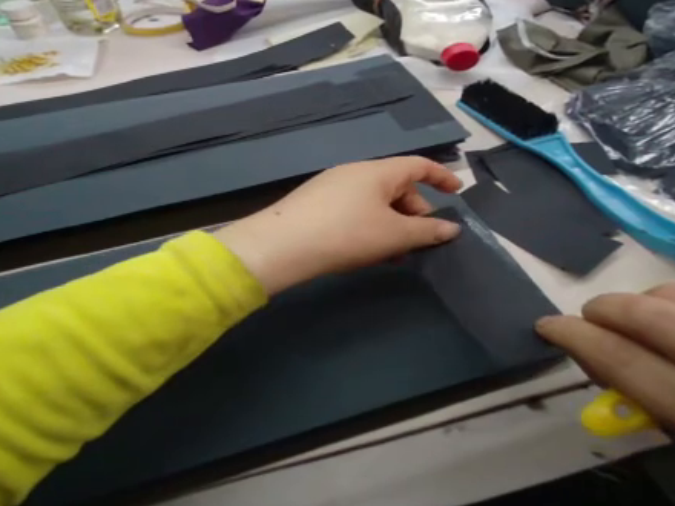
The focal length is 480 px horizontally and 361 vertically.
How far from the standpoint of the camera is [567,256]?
320 mm

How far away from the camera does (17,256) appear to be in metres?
0.321

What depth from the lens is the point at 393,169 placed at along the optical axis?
8.96 inches

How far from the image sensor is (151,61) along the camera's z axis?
1.506ft

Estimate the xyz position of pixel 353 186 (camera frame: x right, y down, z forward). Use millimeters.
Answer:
(7, -39, 208)

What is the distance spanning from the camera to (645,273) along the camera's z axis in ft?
1.032

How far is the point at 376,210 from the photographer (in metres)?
0.209

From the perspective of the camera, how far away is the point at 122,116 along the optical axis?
1.073 feet

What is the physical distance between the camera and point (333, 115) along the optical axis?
338 millimetres

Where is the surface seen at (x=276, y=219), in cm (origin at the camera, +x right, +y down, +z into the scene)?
(-2.4, -1.8, 19.1)

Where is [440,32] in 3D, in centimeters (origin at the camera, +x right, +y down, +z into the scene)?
(9.5, -26.1, 39.0)

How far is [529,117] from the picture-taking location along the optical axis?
0.354 meters
